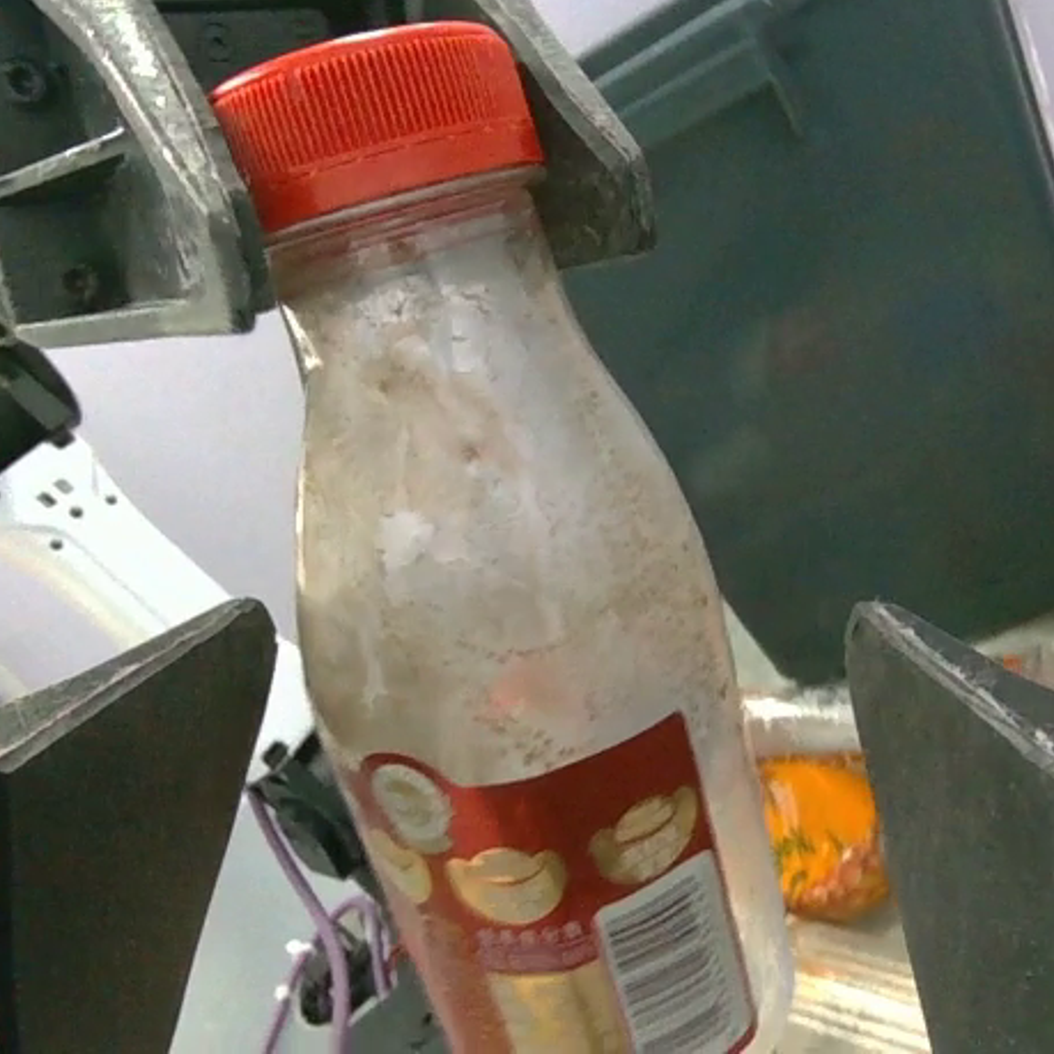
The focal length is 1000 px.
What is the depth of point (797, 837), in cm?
43.0
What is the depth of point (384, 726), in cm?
12.2
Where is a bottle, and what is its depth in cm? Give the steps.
Pixel: (510, 607)
Edge pixels: (298, 596), (690, 516)
Apparent size = sqrt((690 - 298)^2 + (596 - 516)^2) = 400 px
Physical size ≈ 5.1 cm
Distance = focal length * physical size / apparent size = 1000 * 5.1 / 400 = 12.8 cm
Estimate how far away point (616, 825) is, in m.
0.120
